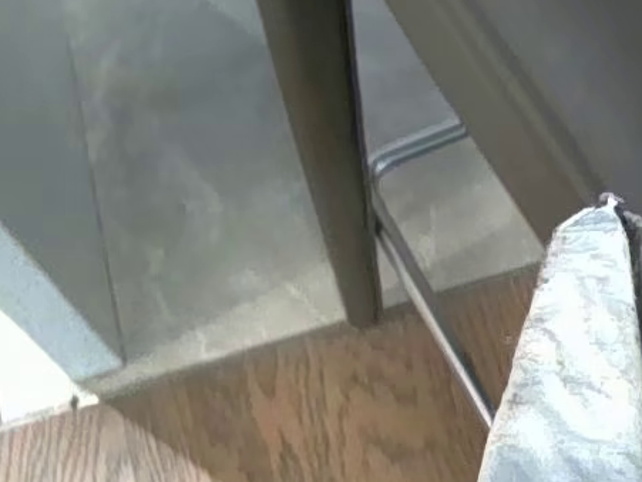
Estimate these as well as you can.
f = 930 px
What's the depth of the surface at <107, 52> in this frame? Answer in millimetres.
Seen from the camera, the surface at <107, 52> lies at a depth of 1013mm.
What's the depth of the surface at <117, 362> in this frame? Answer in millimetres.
Seen from the camera, the surface at <117, 362> lies at a depth of 823mm.
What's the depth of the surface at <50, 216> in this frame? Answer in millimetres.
Seen from the camera, the surface at <50, 216> lies at a depth of 753mm.
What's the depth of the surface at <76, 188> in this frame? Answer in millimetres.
Seen from the camera, the surface at <76, 188> lies at a depth of 849mm.
